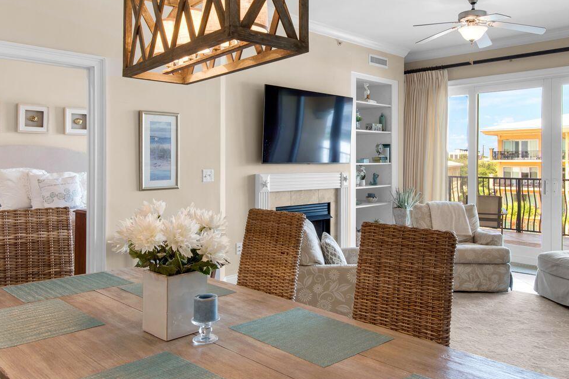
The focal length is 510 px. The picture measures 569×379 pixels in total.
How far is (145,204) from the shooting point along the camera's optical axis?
5.85 feet

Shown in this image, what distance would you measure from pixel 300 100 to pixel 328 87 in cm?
62

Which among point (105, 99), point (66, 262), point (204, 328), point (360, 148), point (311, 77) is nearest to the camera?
point (204, 328)

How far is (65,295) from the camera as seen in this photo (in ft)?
7.25

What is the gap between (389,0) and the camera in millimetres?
4534

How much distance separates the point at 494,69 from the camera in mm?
5907

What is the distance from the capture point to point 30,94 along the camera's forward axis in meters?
6.21

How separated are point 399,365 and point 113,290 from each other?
1.36 metres

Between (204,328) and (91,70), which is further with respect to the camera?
(91,70)

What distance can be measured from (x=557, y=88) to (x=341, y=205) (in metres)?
2.76

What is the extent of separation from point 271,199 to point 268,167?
1.06 feet

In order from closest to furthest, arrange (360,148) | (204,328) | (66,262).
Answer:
(204,328)
(66,262)
(360,148)

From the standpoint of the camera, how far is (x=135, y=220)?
171cm

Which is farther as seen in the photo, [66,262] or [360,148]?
[360,148]

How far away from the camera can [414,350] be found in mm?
1531

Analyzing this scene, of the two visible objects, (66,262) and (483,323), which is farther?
(483,323)

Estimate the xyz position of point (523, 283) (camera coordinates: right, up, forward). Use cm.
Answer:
(244, -95, 510)

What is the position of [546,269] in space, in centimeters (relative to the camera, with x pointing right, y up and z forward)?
(230, -69, 436)

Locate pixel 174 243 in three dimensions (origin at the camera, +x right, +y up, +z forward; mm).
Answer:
(-343, -168, 1661)

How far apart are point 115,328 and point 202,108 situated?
8.86 feet

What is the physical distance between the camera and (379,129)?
6.53 metres

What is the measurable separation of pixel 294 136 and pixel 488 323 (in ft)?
8.24

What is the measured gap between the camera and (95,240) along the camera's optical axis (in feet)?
12.2
